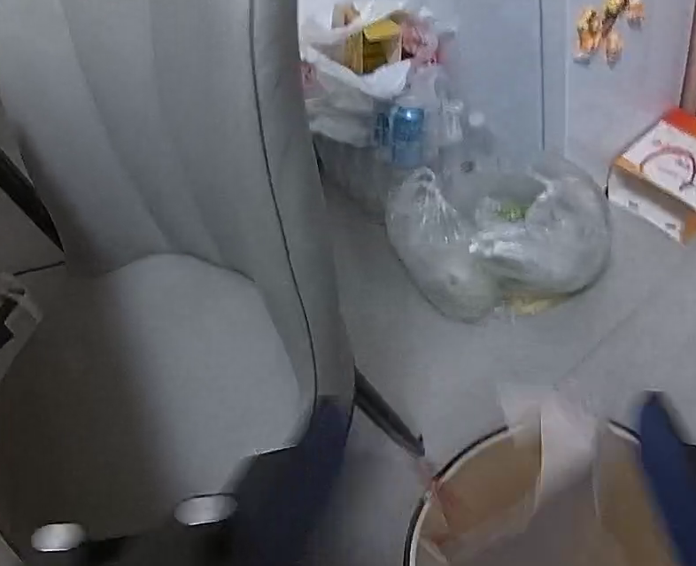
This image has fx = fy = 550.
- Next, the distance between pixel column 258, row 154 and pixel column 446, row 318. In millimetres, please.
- Roughly 745 millimetres
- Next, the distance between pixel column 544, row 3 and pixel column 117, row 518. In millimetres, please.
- Roughly 854 millimetres
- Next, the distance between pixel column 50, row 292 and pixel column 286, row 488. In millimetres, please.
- Roughly 1111 millimetres
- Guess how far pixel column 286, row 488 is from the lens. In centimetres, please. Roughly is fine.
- Roughly 9 centimetres
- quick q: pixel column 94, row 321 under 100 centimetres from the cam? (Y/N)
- Y
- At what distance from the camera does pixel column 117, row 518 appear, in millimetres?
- Roughly 448 millimetres
